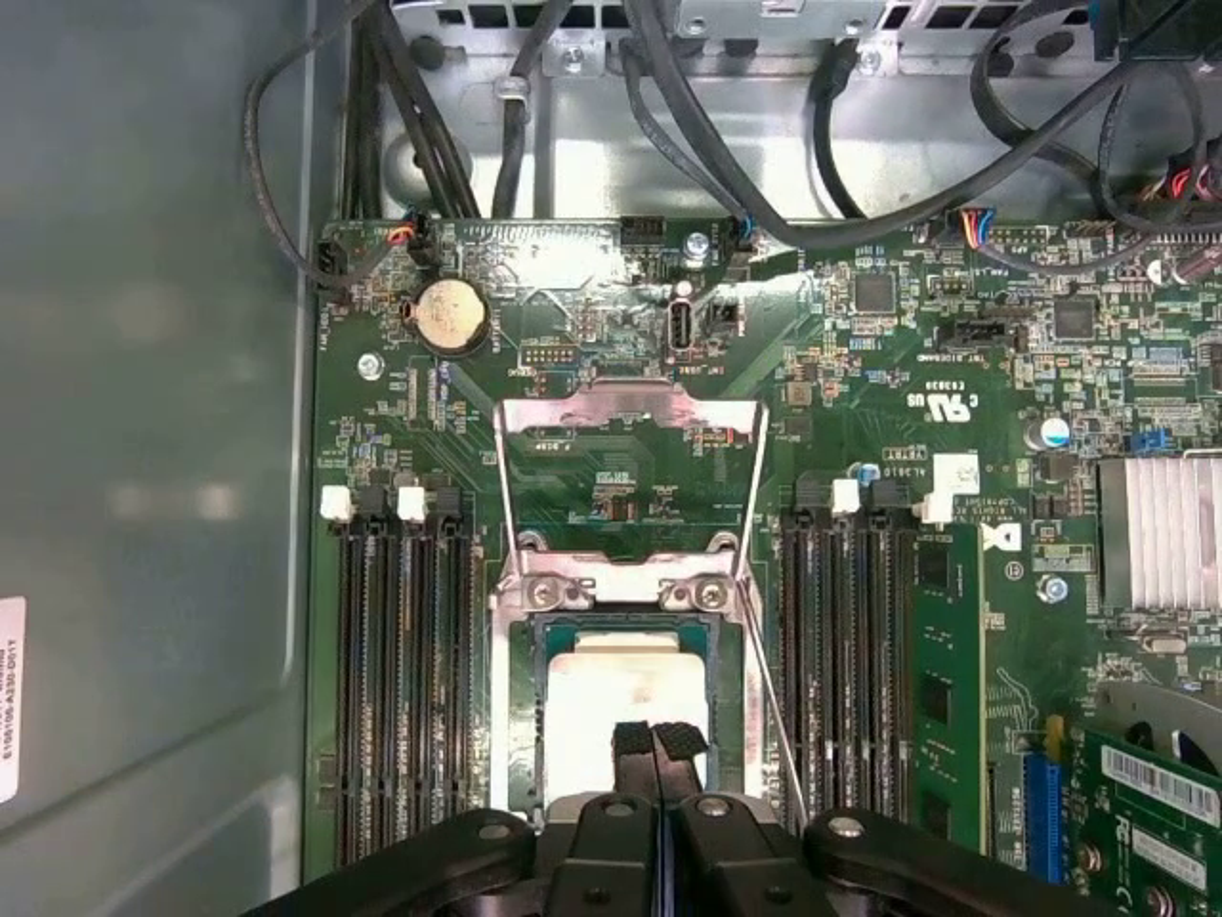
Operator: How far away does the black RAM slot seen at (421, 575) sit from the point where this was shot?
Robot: 213 mm
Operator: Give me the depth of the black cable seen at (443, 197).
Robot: 233 mm
